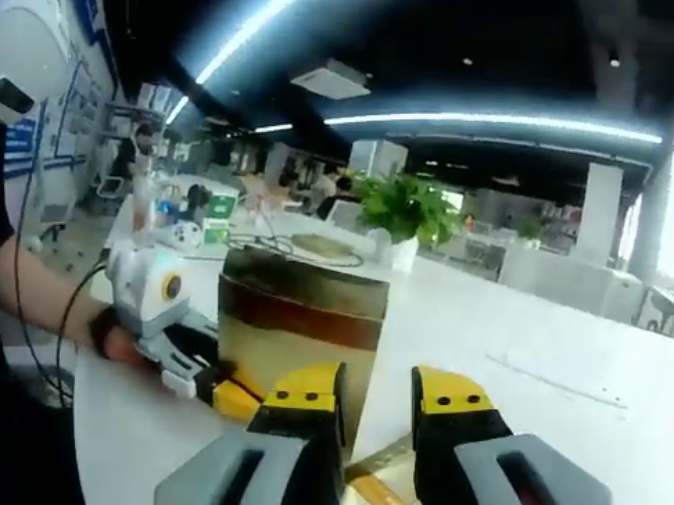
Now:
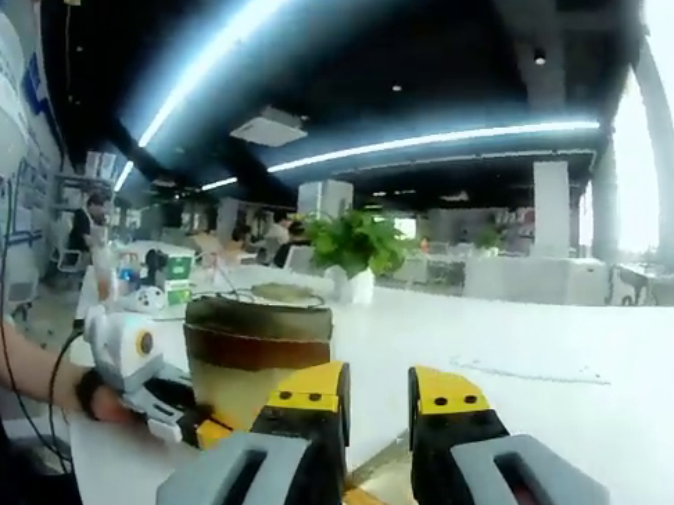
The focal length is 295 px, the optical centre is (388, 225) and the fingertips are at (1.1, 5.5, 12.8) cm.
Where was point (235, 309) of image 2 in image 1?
[275, 265]
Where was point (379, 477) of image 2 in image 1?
[395, 467]
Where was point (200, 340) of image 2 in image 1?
[231, 293]
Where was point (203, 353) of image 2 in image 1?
[232, 306]
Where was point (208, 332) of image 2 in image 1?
[242, 286]
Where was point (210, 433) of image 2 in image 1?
[227, 394]
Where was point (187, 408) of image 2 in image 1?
[208, 363]
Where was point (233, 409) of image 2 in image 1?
[257, 370]
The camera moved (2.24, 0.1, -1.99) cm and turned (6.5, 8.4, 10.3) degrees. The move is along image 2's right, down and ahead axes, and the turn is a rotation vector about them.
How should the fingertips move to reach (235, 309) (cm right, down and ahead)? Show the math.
Same point in image 1: (275, 265)
Lens distortion: too large to triangulate
Depth ≈ 19.9 cm
Right of the camera ≈ -11.8 cm
Down from the camera ≈ 6.5 cm
From the fingertips = (right, down, depth) − fingertips = (-11.8, 6.5, 19.9) − (1.1, 5.5, 12.8) = (-12.9, 1.0, 7.1) cm
Is that point where the fingertips would close? no
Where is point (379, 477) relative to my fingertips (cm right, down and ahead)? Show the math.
Same point in image 1: (395, 467)
Lens distortion: too large to triangulate
Depth ≈ 18.7 cm
Right of the camera ≈ -0.8 cm
Down from the camera ≈ 22.0 cm
From the fingertips = (right, down, depth) − fingertips = (-0.8, 22.0, 18.7) − (1.1, 5.5, 12.8) = (-1.9, 16.5, 5.9) cm
Is that point where the fingertips would close? no
